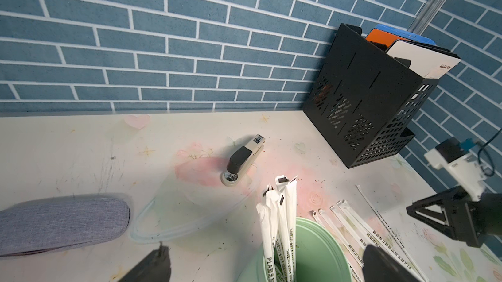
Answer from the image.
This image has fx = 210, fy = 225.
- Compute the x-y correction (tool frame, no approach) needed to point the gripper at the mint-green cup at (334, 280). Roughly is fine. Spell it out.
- eight centimetres to the right, sixteen centimetres down
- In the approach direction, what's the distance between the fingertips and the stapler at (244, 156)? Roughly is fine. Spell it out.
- thirty centimetres
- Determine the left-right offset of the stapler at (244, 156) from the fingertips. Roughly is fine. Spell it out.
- four centimetres to the left
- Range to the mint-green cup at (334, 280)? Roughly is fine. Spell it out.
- twenty-four centimetres
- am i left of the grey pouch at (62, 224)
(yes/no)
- no
